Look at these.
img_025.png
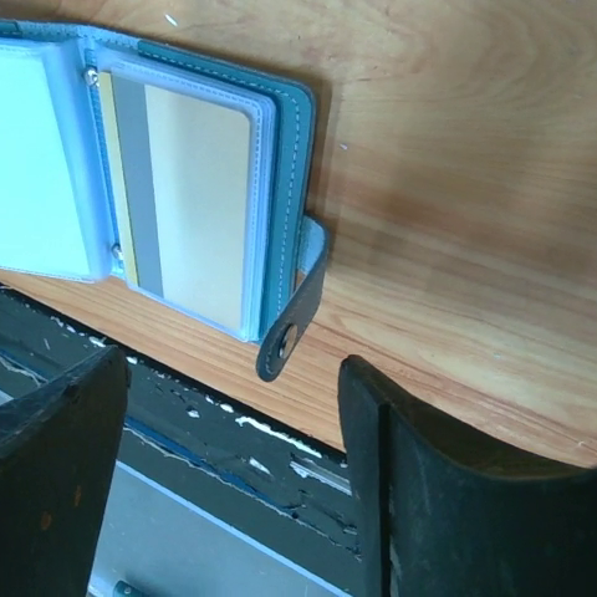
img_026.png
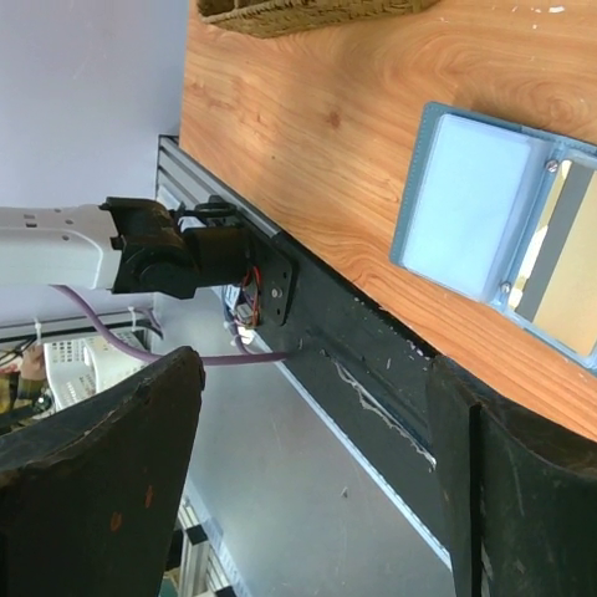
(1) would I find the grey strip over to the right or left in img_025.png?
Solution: Left.
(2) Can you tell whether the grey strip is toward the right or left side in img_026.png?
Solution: Right.
